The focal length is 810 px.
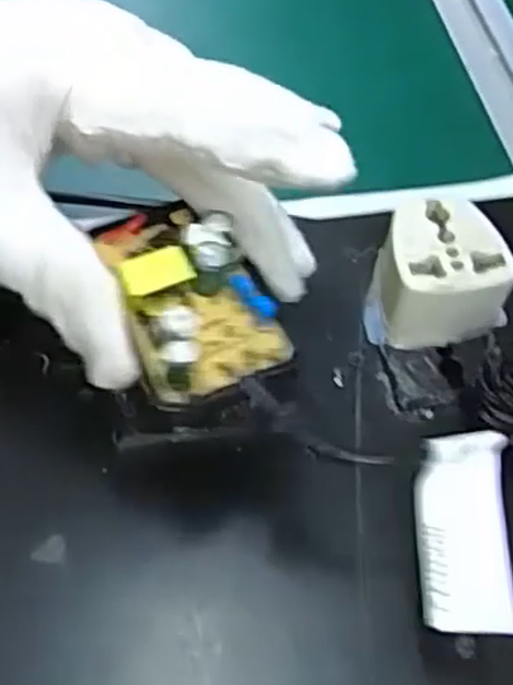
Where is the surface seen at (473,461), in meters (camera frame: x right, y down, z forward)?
(0.053, 0.029, 0.203)

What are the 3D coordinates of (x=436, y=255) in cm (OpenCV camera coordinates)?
(5.5, -2.7, 24.8)

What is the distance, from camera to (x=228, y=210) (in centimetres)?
20.8

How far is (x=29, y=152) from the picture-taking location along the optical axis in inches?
7.54

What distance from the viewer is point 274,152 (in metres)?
0.172

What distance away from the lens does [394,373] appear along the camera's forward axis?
25.9 cm

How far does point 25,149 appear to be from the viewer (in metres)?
0.191

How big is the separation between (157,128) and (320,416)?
0.378 feet

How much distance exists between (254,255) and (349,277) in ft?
0.267

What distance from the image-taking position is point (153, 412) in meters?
0.247

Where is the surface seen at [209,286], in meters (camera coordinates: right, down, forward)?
(-0.012, -0.015, 0.210)

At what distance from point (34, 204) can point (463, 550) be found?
13.5 cm

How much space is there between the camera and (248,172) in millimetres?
175

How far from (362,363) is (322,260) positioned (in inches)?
1.80

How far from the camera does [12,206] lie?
0.199 meters

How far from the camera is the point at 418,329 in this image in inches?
10.23
